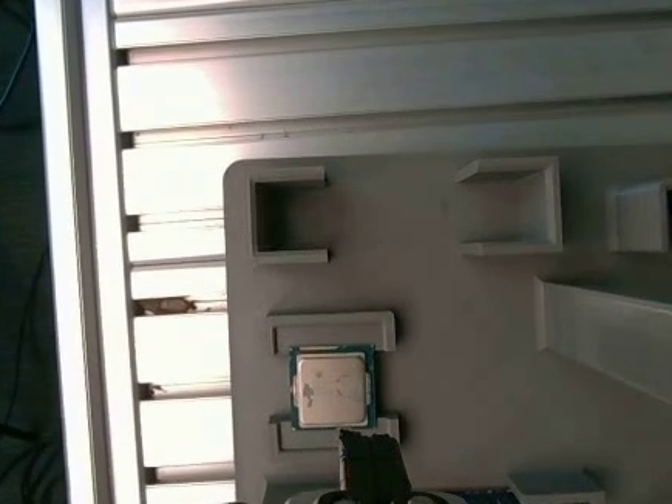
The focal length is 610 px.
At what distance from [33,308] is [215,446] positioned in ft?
3.195

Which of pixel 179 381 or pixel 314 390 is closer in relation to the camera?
pixel 314 390

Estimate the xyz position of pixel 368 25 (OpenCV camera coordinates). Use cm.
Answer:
(1.5, -10.7, 28.6)

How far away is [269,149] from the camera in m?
0.287

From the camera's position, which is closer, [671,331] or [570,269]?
[671,331]

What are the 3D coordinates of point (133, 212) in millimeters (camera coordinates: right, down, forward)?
(-96, -19, 288)

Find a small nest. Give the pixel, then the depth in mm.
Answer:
(329, 326), 273 mm

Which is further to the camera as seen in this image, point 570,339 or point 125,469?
point 125,469

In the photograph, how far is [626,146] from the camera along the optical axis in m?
0.282

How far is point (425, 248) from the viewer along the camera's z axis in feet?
0.924

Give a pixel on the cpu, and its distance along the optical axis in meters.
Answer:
[332, 388], 0.270 meters

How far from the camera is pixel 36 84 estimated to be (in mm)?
1110

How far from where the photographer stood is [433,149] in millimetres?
287

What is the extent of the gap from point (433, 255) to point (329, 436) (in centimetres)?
9.3

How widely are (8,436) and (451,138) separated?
1114 millimetres

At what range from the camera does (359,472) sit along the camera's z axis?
0.433 ft

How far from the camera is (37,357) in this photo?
3.701ft

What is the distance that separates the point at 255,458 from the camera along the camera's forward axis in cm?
28.4

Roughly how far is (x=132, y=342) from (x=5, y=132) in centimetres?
100.7
